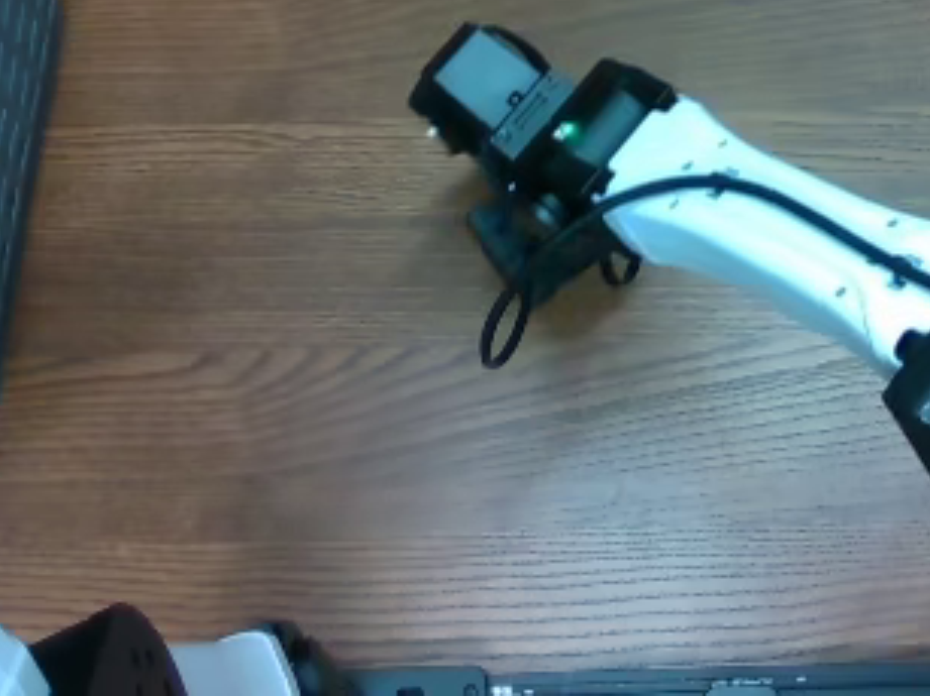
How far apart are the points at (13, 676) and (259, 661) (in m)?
0.28
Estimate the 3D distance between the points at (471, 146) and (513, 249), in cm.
10.4
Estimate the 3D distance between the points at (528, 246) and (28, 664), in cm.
41.1
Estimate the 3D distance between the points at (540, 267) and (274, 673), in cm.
25.2
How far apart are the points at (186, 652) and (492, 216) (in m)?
0.29
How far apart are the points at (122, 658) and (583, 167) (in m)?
0.27
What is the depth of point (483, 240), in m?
0.79
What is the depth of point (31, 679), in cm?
40.3
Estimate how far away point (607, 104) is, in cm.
62.7
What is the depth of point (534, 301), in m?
0.79
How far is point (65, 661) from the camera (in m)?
0.44
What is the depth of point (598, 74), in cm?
64.3
